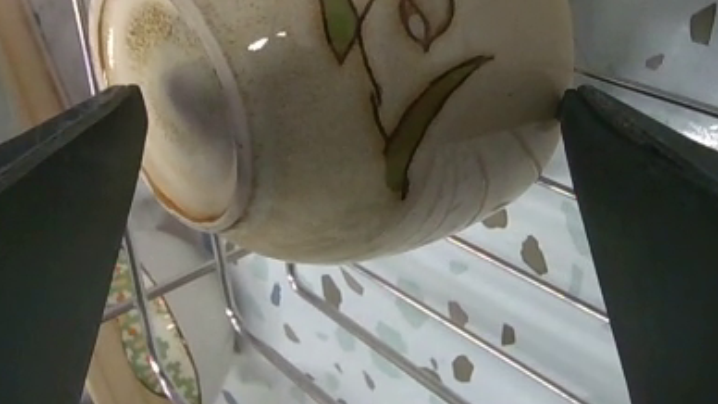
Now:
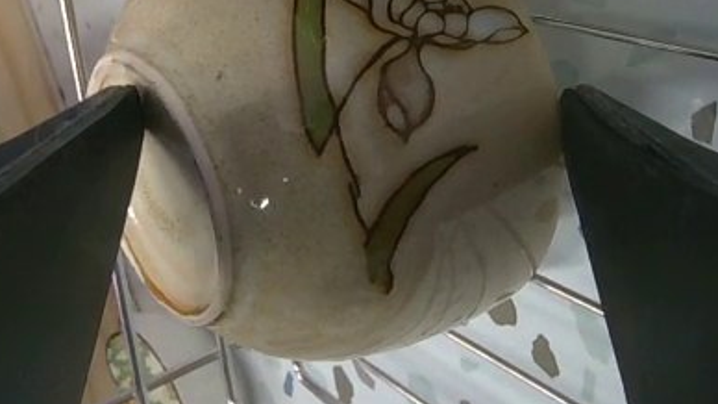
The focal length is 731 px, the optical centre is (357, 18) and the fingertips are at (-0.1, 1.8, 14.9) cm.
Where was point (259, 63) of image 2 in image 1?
out of view
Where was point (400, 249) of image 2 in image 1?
[417, 156]
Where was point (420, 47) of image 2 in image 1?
out of view
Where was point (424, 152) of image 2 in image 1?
[444, 62]
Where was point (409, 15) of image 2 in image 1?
out of view
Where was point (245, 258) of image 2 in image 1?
[264, 165]
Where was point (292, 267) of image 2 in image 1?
[312, 174]
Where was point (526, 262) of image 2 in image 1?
[531, 168]
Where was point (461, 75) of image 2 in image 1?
out of view
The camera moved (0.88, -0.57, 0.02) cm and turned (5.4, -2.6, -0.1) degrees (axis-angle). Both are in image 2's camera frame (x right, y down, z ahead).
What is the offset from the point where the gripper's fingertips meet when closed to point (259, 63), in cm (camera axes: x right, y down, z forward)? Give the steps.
Match in image 1: out of view, so can't triangulate
Depth ≈ 13.0 cm
Right of the camera = (x − centre x) × depth ÷ focal length = (259 − 357) × 13.0 ÷ 731 = -1.7 cm
Down from the camera = (y − centre y) × depth ÷ focal length = (63 − 18) × 13.0 ÷ 731 = 0.8 cm
Offset = (right, down, depth) − fingertips = (-1.7, 0.8, 13.0) − (-0.1, 1.8, 14.9) = (-1.6, -1.0, -1.9) cm
Would closing now pinch that exact spot? no
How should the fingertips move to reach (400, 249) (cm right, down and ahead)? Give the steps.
Match in image 1: (417, 156)
Lens distortion: small
With the camera's turn undone = (417, 156) rotated by (-5.4, 2.6, 0.1) degrees = (452, 230)
Disparity in x = 452 − 400 = 52 px
Pixels from centre = 452 − 357 = 95 px
Depth = (focal length × move right − pixels from centre × move ahead) ÷ disparity = (731 × 0.88 − 95 × 0.02) ÷ 52 = (643.28 − 1.9) ÷ 52 = 641.38 ÷ 52 = 12.3 cm
Right of the camera = (x − centre x) × depth ÷ focal length = (400 − 357) × 12.3 ÷ 731 = 0.7 cm
Down from the camera = (y − centre y) × depth ÷ focal length = (249 − 18) × 12.3 ÷ 731 = 3.9 cm
Offset = (right, down, depth) − fingertips = (0.7, 3.9, 12.3) − (-0.1, 1.8, 14.9) = (0.8, 2.1, -2.6) cm
Would closing now pinch that exact spot? maybe
